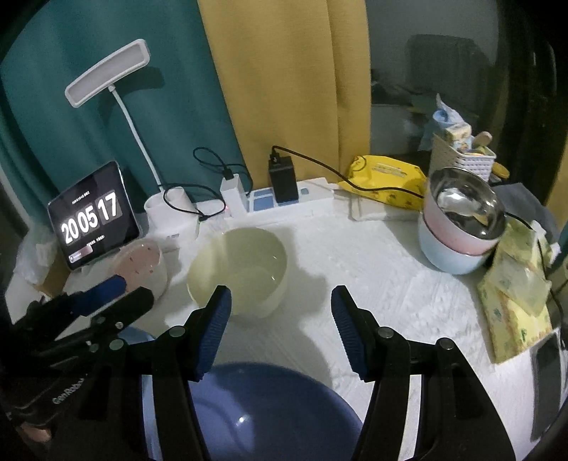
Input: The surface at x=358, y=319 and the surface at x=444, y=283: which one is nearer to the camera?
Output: The surface at x=358, y=319
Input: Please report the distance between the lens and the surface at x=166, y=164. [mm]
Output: 348 mm
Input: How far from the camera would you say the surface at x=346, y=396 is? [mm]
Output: 166 mm
